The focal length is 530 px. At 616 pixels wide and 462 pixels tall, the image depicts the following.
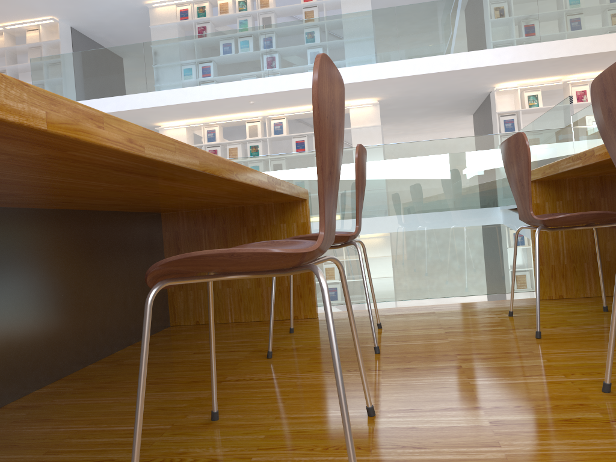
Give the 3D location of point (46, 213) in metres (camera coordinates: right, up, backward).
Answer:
(-0.85, 0.06, -1.73)

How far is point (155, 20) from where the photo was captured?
8.90 metres

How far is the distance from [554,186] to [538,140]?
241mm

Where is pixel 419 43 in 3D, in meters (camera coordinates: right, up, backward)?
(1.50, 2.53, -7.18)

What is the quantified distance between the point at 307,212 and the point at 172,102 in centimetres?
575

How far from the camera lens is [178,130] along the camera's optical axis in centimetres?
887

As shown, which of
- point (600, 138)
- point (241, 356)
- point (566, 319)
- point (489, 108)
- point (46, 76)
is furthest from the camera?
point (489, 108)

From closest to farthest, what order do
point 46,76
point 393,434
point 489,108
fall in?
point 393,434 < point 46,76 < point 489,108

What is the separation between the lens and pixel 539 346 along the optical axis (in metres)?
1.66

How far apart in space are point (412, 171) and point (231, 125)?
682cm

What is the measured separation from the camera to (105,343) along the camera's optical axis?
202cm

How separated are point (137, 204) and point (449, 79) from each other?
21.3 feet

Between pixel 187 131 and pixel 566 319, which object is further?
pixel 187 131

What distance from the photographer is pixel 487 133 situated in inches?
353

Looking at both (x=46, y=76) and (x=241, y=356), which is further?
(x=46, y=76)

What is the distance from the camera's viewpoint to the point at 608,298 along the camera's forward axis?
2405 mm

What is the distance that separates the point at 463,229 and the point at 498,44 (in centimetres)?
538

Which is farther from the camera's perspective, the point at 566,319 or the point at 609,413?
the point at 566,319

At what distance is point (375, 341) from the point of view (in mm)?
1735

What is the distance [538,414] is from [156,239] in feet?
6.19

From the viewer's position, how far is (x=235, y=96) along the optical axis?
7.47m

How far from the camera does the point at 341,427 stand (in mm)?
1125

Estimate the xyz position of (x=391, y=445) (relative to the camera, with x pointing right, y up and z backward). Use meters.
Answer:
(0.16, -0.41, -1.01)
